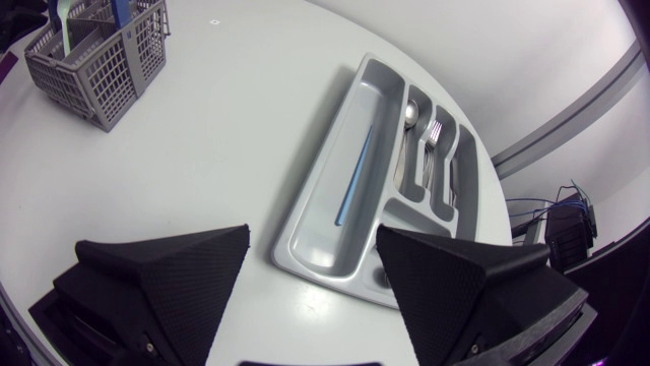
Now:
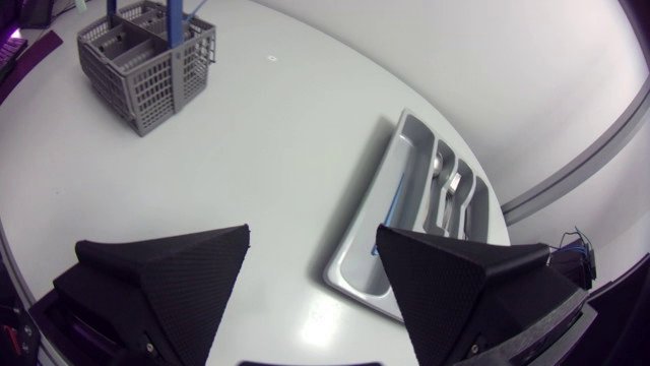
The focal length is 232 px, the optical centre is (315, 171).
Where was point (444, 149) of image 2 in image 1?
[418, 96]
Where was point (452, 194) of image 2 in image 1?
[433, 146]
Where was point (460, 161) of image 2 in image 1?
[439, 108]
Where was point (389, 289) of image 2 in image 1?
[357, 266]
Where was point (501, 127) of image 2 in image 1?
[484, 73]
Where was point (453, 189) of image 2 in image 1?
[434, 140]
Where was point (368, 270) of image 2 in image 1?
[331, 247]
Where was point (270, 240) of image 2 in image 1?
[210, 219]
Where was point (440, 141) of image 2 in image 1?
[412, 87]
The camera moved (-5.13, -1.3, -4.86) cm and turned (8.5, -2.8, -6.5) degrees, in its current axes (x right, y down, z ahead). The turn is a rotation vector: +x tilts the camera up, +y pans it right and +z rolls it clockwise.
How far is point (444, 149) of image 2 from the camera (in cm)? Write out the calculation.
In image 1: (418, 96)
Lens distortion: too large to triangulate
Depth ~ 43.2 cm
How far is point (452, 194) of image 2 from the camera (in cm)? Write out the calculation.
In image 1: (433, 146)
Lens distortion: too large to triangulate
Depth ~ 43.3 cm
